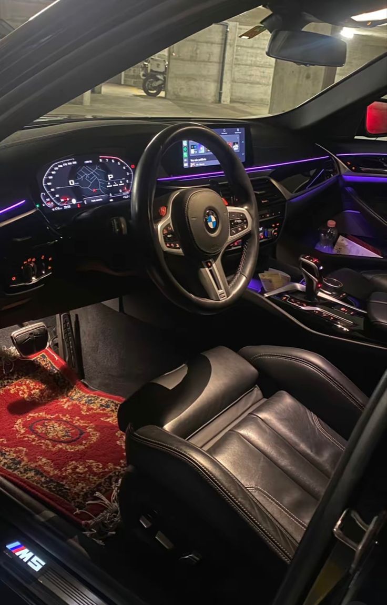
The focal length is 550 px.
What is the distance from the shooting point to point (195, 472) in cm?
116

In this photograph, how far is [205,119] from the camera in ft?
8.43

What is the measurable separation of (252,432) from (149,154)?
76cm

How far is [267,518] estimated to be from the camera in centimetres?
113

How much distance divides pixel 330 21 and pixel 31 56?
2.26 ft

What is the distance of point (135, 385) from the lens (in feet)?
8.04

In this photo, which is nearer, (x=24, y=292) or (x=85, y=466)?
(x=24, y=292)

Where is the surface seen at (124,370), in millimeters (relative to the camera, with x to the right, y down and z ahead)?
(-311, 307, 2480)

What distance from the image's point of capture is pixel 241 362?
1.62 meters

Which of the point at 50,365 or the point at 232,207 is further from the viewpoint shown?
the point at 50,365

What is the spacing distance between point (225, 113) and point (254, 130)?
22.5ft

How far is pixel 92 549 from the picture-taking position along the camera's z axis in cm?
147

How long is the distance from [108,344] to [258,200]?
95 cm

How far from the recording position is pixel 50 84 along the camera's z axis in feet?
2.55

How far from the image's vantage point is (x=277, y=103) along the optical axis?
31.5 ft

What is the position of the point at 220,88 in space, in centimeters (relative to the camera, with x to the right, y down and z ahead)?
(54, -435, 1120)

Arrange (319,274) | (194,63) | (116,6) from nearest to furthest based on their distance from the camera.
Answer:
1. (116,6)
2. (319,274)
3. (194,63)

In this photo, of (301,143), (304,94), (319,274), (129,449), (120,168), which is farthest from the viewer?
(304,94)

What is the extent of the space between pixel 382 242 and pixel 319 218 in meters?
0.36

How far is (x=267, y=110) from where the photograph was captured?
10.3 m

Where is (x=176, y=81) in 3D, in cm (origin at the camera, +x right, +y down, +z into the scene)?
(-34, -443, 1104)

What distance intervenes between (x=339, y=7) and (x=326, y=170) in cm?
207
